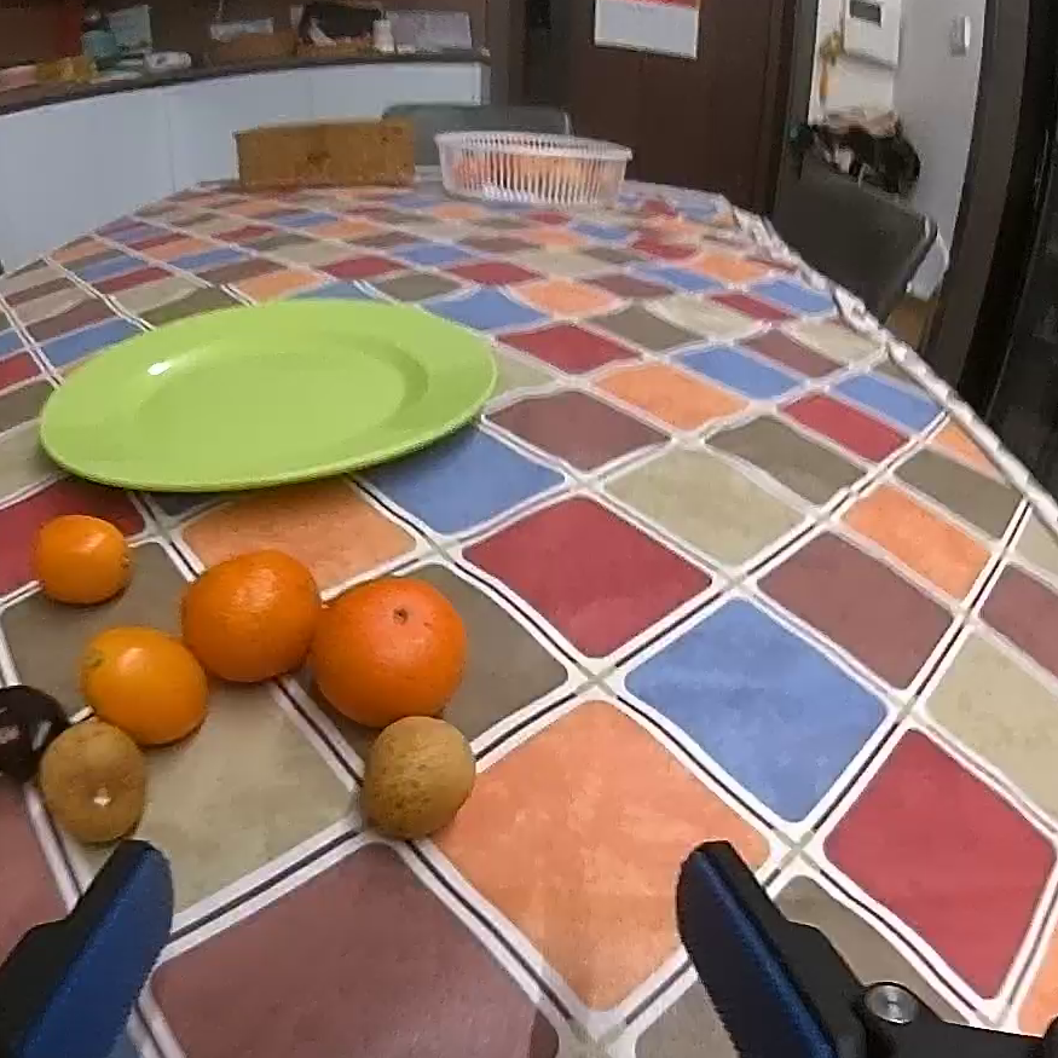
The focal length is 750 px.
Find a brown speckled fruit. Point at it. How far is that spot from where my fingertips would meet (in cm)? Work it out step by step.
Where the fingertips would meet: at (431, 844), depth ~ 12.9 cm
Brown speckled fruit: at (416, 785), depth ~ 16.3 cm
Forward = object depth - fingertip depth = 16.3 - 12.9 = 3.4 cm
Right of the fingertips ~ -0.3 cm
Down from the fingertips ~ -0.4 cm
Straight-line distance = sqrt(forward**2 + right**2 + down**2) = sqrt(3.4**2 + (-0.3)**2 + (-0.4)**2) = 3.4 cm
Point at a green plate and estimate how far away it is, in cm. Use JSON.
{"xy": [282, 392], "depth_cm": 35.1}
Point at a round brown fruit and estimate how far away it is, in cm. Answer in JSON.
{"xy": [94, 768], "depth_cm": 16.1}
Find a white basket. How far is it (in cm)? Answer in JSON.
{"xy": [510, 168], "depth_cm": 78.5}
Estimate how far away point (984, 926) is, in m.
0.146
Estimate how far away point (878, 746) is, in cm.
19.4
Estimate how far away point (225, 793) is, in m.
0.184
